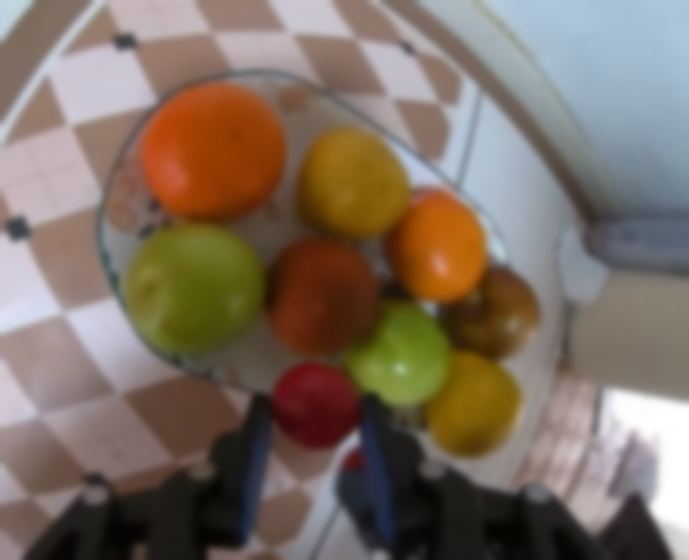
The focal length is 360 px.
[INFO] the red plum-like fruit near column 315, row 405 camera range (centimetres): 10.9
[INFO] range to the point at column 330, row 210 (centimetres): 15.8
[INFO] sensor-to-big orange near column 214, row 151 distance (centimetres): 12.0
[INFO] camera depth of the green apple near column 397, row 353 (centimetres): 17.2
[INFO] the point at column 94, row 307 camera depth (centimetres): 14.5
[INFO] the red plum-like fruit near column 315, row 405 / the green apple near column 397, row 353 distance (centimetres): 7.2
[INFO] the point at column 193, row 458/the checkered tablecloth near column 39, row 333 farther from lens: point at column 193, row 458
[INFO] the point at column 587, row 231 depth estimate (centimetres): 40.8
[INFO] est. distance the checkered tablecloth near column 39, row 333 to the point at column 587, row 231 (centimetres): 57.6
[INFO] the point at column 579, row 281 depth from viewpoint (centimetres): 36.0
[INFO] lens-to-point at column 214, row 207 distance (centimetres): 13.1
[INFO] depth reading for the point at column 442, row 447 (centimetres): 19.3
